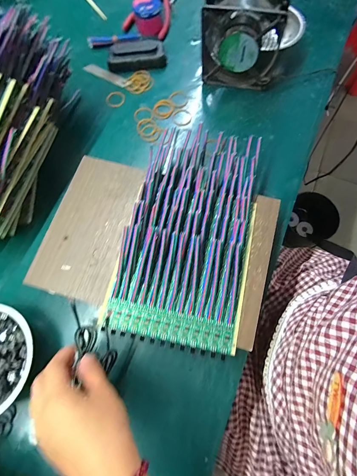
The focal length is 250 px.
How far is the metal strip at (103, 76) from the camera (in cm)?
47.5
